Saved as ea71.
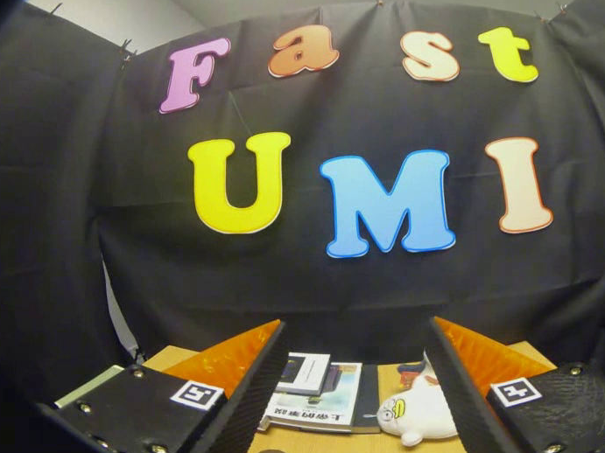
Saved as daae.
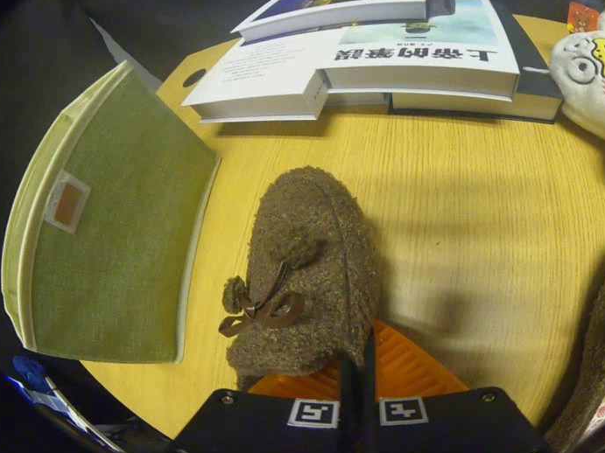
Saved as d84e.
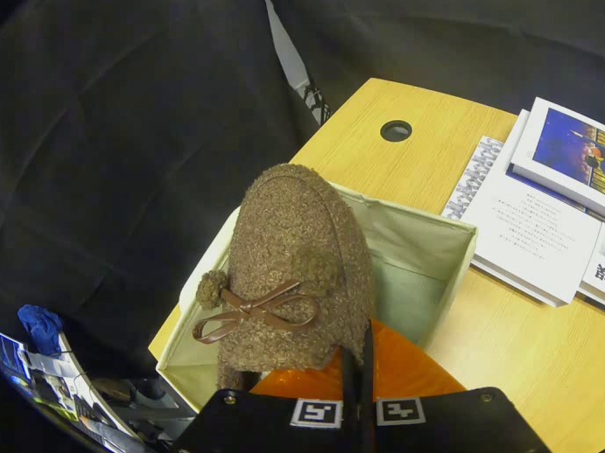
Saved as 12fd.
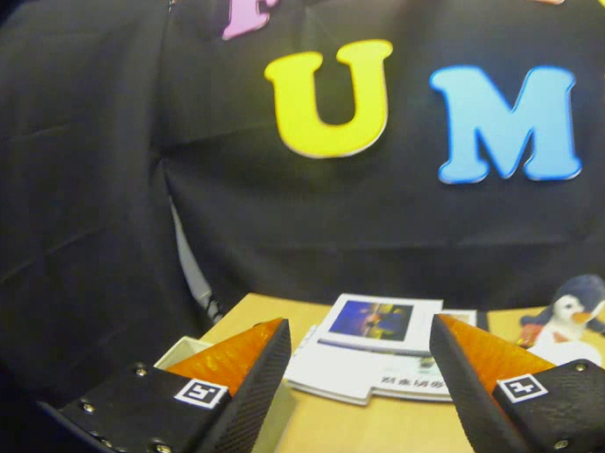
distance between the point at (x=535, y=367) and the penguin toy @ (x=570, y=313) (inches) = 16.1
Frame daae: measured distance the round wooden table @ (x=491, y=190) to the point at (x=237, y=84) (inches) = 10.0
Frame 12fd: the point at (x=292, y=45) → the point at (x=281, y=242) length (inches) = 25.4
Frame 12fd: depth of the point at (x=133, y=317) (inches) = 32.2
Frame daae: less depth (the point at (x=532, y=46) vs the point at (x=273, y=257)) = point at (x=273, y=257)
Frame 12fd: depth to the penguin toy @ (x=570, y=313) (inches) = 11.3
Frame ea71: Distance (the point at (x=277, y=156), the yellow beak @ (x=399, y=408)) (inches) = 29.9
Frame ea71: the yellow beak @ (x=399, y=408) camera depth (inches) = 15.2
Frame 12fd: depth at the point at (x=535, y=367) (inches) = 2.7
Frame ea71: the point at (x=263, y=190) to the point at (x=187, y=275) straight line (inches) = 15.8
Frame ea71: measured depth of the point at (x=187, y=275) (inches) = 34.3
